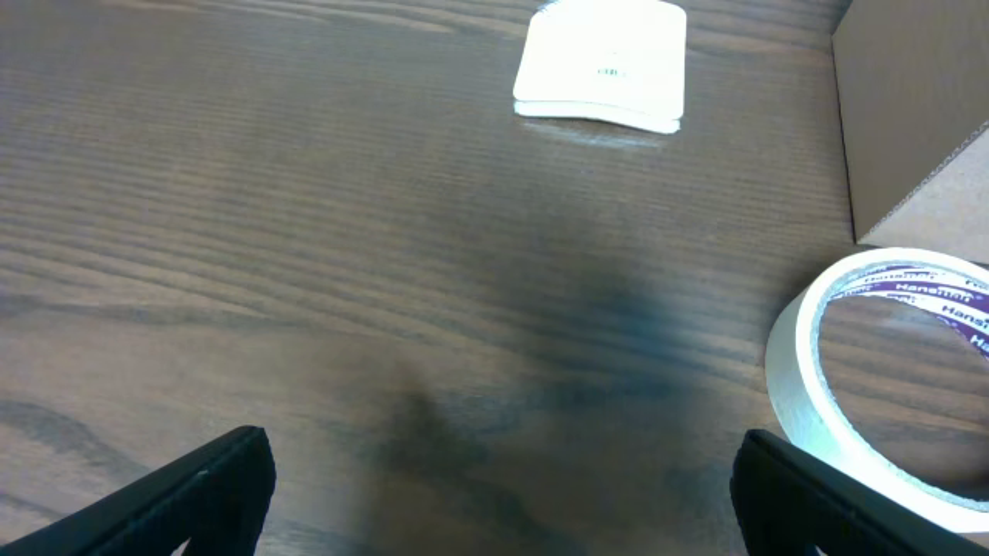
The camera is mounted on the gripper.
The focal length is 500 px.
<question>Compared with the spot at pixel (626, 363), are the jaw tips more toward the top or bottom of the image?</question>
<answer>bottom</answer>
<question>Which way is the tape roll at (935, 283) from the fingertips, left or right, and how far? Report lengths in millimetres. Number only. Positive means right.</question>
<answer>+157</answer>
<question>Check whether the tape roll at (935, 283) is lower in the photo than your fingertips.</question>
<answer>no</answer>
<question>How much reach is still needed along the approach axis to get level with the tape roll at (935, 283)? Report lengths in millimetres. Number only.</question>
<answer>88</answer>
